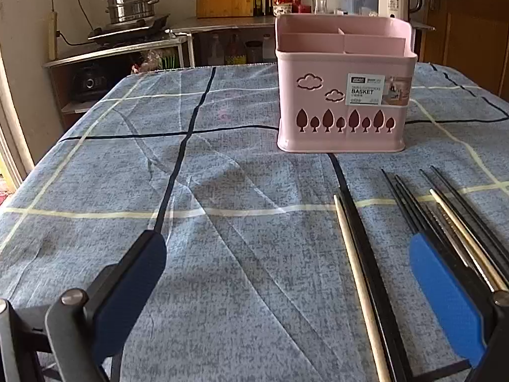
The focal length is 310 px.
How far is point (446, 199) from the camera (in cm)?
25.1
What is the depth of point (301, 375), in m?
0.129
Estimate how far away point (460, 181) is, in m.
0.273
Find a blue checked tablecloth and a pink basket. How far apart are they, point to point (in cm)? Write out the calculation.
Blue checked tablecloth: at (240, 251), depth: about 20.9 cm
Pink basket: at (342, 92), depth: about 30.5 cm
Gap across the image: about 15.9 cm
Depth gap = 30.5 - 20.9 = 9.6 cm
Total distance = sqrt(gap across the image^2 + depth gap^2) = sqrt(15.9^2 + 9.6^2) = 18.6 cm
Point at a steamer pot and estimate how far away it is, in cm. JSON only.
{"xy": [130, 0], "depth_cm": 116.3}
